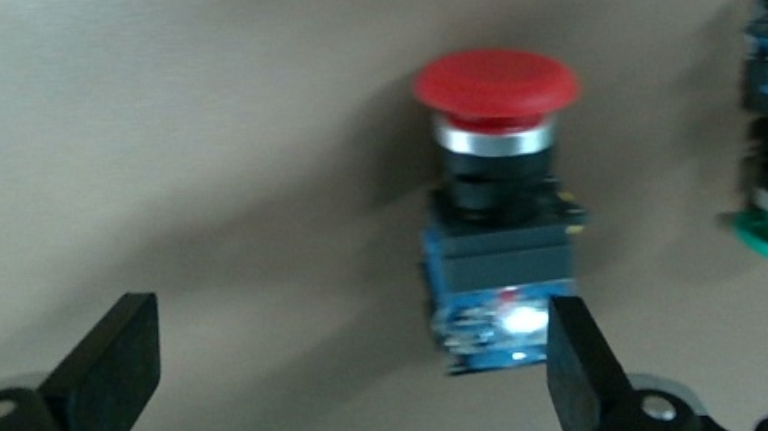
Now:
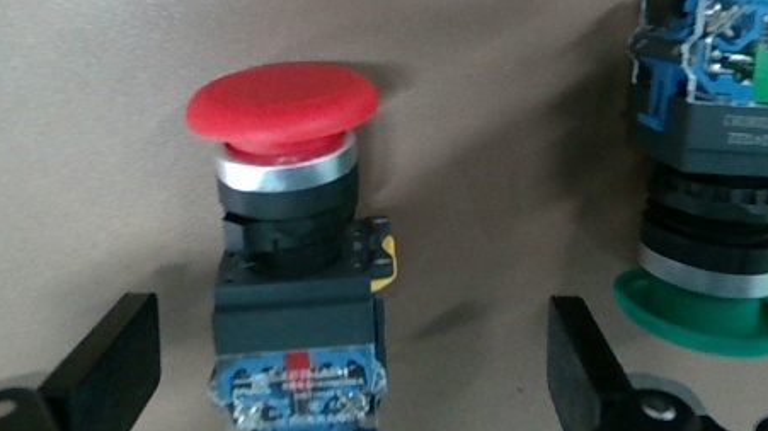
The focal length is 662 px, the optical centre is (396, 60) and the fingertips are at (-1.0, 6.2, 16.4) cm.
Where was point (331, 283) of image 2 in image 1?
[536, 231]
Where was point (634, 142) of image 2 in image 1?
[752, 108]
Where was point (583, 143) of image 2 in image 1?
[703, 108]
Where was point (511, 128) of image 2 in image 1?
[647, 97]
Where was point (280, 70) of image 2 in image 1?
[489, 56]
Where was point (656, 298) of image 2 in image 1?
out of view
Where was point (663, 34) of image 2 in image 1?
out of view
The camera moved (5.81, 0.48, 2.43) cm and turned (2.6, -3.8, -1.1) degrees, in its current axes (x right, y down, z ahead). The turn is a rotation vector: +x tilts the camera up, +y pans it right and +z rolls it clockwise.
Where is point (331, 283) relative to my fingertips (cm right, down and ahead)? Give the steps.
Same point in image 1: (536, 231)
Lens distortion: small
Without the rotation = (536, 231) rotated by (-2.6, 3.8, 1.1) degrees = (581, 270)
Parallax in x = 581 − 331 = 250 px
Pixels from centre = 581 − 396 = 185 px
Depth = (focal length × move right − pixels from centre × move ahead) / parallax = (662 × 5.81 − 185 × 2.43) / 250 = (3846.22 − 449.55) / 250 = 3396.67 / 250 = 13.6 cm
Right of the camera = (x − centre x) × depth / focal length = (331 − 396) × 13.6 / 662 = -1.3 cm
Down from the camera = (y − centre y) × depth / focal length = (283 − 60) × 13.6 / 662 = 4.6 cm
From the fingertips = (right, down, depth) − fingertips = (-1.3, 4.6, 13.6) − (-1.0, 6.2, 16.4) = (-0.3, -1.6, -2.8) cm
Would the fingertips close on that exact spot? no
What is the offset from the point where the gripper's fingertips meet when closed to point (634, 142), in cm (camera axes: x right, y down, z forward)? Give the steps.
Same point in image 1: (752, 108)
Lens distortion: small
Without the rotation = (752, 108) rotated by (-2.6, 3.8, 1.1) degrees = (811, 148)
Parallax in x = 811 − 634 = 177 px
Pixels from centre = 811 − 396 = 415 px
Depth = (focal length × move right − pixels from centre × move ahead) / parallax = (662 × 5.81 − 415 × 2.43) / 177 = (3846.22 − 1008.45) / 177 = 2837.77 / 177 = 16.0 cm
Right of the camera = (x − centre x) × depth / focal length = (634 − 396) × 16.0 / 662 = 5.8 cm
Down from the camera = (y − centre y) × depth / focal length = (142 − 60) × 16.0 / 662 = 2.0 cm
From the fingertips = (right, down, depth) − fingertips = (5.8, 2.0, 16.0) − (-1.0, 6.2, 16.4) = (6.8, -4.2, -0.4) cm
Would the fingertips close on that exact spot? no
